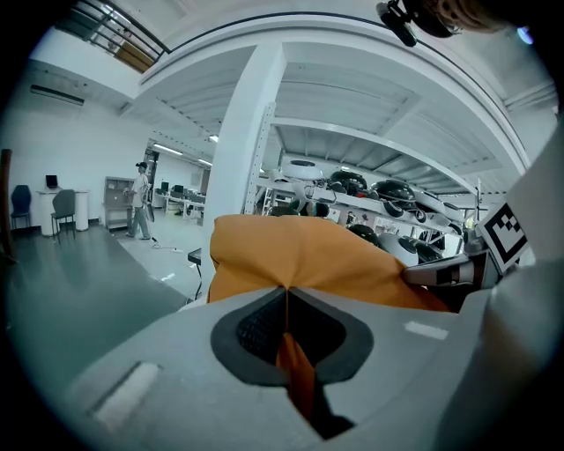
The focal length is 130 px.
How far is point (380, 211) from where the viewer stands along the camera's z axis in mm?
676

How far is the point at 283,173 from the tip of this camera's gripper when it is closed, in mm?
810

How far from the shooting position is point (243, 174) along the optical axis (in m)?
0.746

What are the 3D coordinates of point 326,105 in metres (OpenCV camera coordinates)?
(0.627, -1.713, 1.520)

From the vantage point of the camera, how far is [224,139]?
2.261 feet

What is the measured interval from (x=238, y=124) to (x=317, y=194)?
0.628 m

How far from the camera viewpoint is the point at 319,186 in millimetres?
770

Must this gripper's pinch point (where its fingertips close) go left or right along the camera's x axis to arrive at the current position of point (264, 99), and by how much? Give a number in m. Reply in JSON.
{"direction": "left", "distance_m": 0.130}

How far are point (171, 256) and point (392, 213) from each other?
3.010 metres

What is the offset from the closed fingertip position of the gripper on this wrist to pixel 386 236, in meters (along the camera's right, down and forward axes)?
(0.838, 0.063, 0.823)

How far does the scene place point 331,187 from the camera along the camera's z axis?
74.0 cm

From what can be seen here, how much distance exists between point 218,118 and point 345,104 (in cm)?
240.1

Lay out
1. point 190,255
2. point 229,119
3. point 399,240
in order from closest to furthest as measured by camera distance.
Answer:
point 229,119
point 399,240
point 190,255

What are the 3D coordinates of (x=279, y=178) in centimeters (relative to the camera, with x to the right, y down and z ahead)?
(-2.0, -24.0, 70.4)

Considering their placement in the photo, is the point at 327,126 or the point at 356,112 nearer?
the point at 327,126

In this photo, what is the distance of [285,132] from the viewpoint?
2.831 feet

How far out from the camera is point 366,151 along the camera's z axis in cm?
83.2

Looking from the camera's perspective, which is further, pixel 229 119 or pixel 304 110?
pixel 304 110

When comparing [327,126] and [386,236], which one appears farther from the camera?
[386,236]

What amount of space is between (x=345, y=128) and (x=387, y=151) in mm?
349

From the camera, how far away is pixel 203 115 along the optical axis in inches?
80.37

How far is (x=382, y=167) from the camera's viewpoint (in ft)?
3.370

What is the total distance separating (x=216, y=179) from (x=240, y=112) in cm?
44.4

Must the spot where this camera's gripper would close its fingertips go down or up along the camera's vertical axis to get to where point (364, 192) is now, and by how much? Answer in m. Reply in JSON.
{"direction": "up", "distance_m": 0.236}

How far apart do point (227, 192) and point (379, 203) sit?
2.905 ft

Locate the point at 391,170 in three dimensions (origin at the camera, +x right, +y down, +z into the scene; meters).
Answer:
(1.026, -0.494, 1.012)

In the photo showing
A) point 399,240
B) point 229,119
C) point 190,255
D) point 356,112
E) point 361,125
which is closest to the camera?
point 229,119
